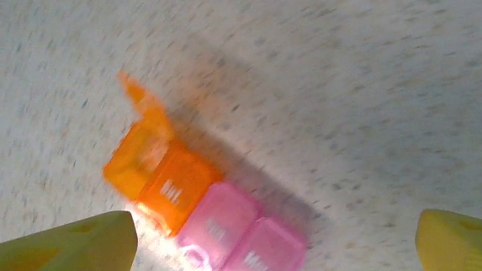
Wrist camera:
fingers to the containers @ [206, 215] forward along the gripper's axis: 5.5 centimetres
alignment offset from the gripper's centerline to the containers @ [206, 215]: 3.4 centimetres left, then 5.0 centimetres down
